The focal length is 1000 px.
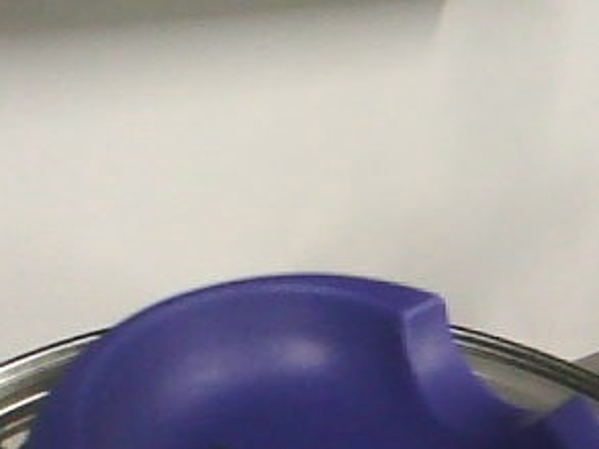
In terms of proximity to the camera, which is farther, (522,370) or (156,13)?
(156,13)

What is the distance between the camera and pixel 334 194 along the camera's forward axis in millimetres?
528

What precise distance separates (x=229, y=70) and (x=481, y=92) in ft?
0.538

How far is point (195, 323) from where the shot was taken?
0.130 metres

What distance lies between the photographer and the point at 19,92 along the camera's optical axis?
418 millimetres

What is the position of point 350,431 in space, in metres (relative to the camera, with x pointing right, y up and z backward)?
(0.006, -0.025, -0.124)

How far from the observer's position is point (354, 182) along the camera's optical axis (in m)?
0.532

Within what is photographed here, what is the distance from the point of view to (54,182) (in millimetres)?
439

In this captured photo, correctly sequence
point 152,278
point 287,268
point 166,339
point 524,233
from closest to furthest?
point 166,339, point 152,278, point 287,268, point 524,233

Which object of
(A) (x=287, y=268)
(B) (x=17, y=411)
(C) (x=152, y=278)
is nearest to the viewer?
(B) (x=17, y=411)

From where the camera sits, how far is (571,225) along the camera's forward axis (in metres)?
0.641

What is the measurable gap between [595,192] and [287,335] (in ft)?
1.794

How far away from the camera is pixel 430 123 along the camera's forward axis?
549 mm

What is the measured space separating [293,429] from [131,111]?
1.119ft

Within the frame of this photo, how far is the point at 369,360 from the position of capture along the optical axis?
5.14 inches

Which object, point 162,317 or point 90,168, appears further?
point 90,168

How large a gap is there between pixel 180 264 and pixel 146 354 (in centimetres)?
36.5

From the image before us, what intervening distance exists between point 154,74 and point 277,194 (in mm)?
94

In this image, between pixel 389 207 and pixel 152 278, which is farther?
pixel 389 207

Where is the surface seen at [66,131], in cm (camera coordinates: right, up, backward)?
(-10.0, 4.0, -43.4)

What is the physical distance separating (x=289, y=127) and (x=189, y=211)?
6.6 centimetres

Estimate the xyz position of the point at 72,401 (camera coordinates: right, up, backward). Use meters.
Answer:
(-0.025, -0.020, -0.113)

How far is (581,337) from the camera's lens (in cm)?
68.4
